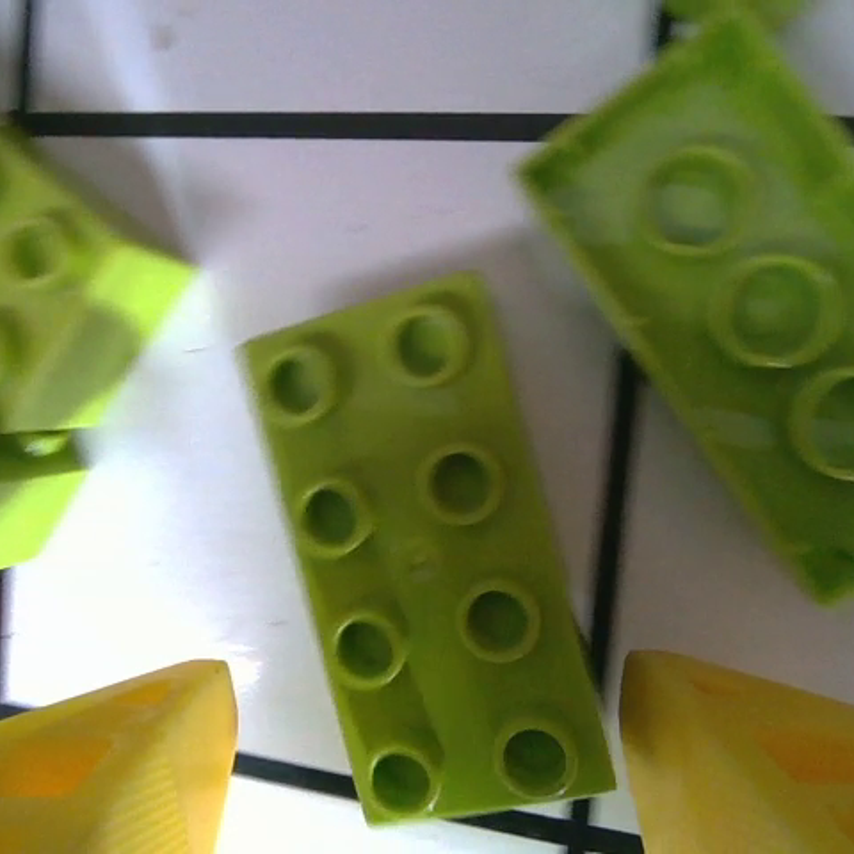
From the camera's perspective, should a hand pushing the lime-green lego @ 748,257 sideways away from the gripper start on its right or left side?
left
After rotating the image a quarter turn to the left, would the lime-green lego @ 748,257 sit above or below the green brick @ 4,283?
above
